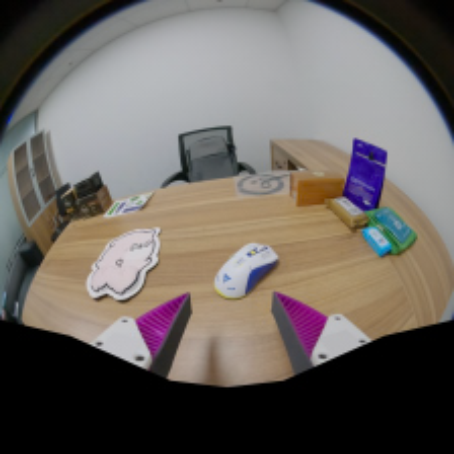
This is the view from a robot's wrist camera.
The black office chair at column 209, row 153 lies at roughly 1142mm from the camera.
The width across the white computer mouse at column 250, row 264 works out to 55mm.
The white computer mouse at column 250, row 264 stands 36mm high.
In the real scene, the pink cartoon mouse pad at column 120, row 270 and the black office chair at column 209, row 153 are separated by 1023mm, point to point.
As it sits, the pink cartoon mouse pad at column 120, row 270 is 18mm tall.
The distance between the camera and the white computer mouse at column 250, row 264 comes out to 271mm.
